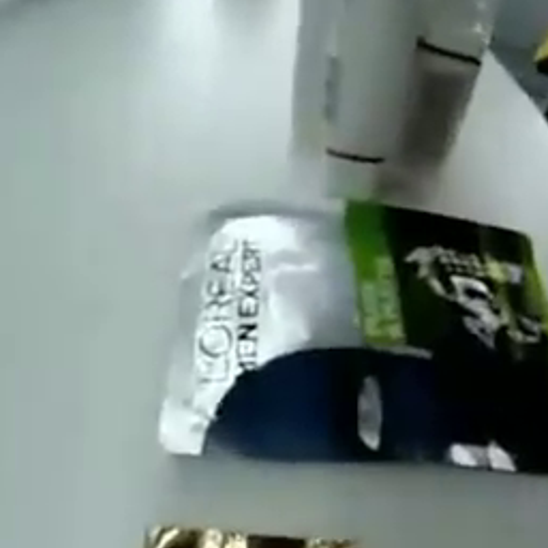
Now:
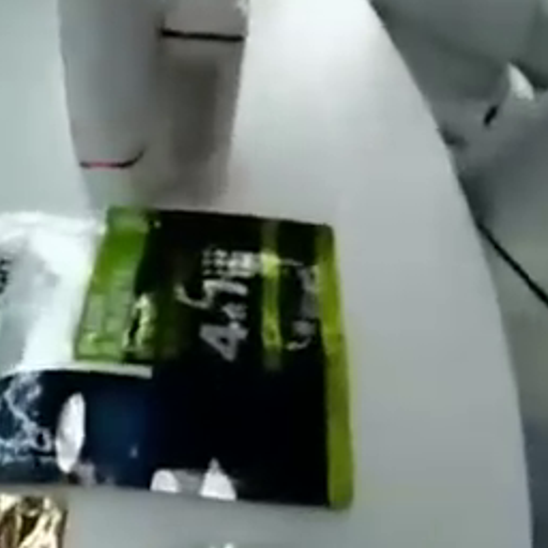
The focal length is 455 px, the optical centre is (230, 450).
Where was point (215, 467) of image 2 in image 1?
[493, 443]
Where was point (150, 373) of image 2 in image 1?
[431, 356]
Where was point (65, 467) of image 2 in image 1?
[370, 443]
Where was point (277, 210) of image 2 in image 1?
[482, 217]
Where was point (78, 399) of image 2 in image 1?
[372, 377]
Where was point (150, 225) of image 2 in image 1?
[388, 220]
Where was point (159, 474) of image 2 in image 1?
[454, 448]
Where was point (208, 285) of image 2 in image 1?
[455, 281]
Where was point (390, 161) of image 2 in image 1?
[545, 177]
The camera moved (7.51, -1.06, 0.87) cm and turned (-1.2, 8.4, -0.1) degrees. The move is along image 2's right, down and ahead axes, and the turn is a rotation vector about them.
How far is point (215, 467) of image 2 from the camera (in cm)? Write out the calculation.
In image 1: (493, 443)
Lens distortion: too large to triangulate
Depth ≈ 14.1 cm
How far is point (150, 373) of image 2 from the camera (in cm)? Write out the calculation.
In image 1: (431, 356)
Lens distortion: too large to triangulate
Depth ≈ 14.7 cm
